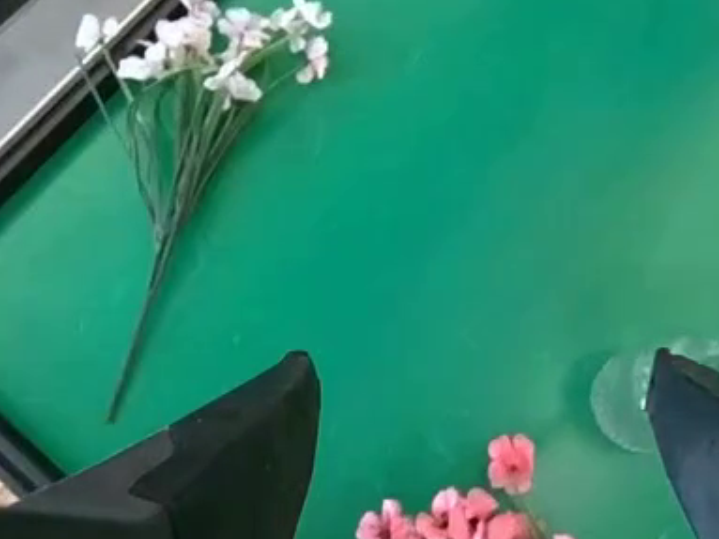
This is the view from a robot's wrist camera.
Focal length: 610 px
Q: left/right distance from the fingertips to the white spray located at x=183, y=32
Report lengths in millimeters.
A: left: 183
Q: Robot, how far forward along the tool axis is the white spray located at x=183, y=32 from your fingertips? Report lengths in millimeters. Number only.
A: 348
